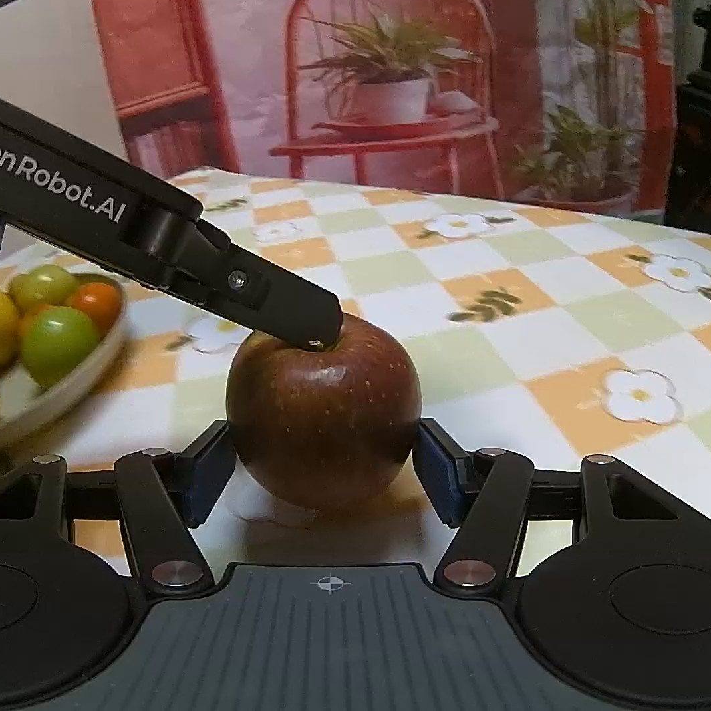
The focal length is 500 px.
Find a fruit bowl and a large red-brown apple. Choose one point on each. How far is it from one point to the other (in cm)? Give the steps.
Fruit bowl: pixel (27, 409), depth ≈ 20.7 cm
Large red-brown apple: pixel (322, 427), depth ≈ 11.8 cm
Offset across the image ≈ 14.6 cm
Depth offset = 20.7 − 11.8 = 8.9 cm
Straight-line distance = √(offset across the image² + depth offset²) = √(14.6² + 8.9²) = 17.1 cm
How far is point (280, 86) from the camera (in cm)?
85.2
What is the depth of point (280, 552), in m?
0.162
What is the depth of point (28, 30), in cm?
95.4
